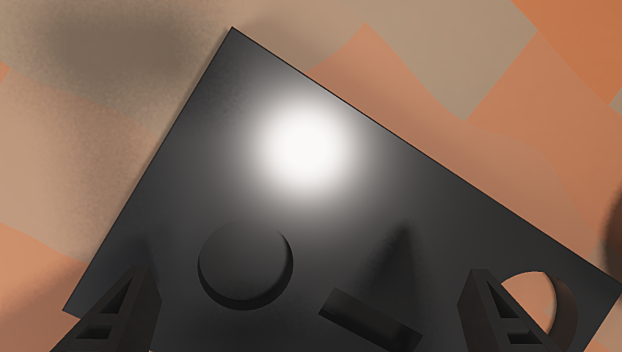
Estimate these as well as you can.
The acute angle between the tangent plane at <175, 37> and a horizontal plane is 0 deg.
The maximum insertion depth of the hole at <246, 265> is 8 millimeters.
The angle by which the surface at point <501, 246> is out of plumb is 90 deg.
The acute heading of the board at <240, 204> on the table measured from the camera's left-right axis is 32 deg.
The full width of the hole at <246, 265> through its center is 29 millimeters.
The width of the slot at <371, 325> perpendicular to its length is 10 millimeters.
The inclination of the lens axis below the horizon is 77 deg.
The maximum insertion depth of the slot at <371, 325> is 7 millimeters.
